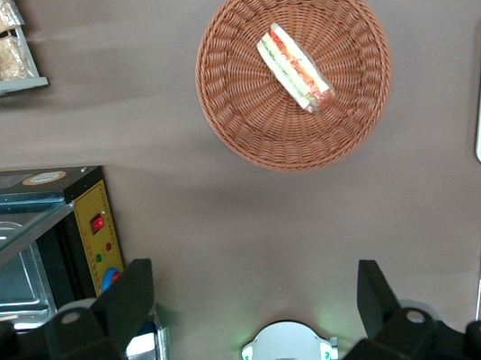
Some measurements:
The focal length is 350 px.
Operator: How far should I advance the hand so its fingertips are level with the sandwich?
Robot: 33.6 cm.
